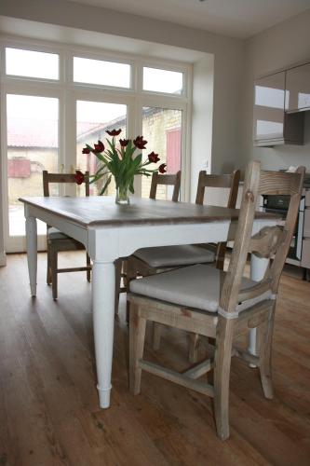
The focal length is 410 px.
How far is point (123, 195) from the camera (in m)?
2.405
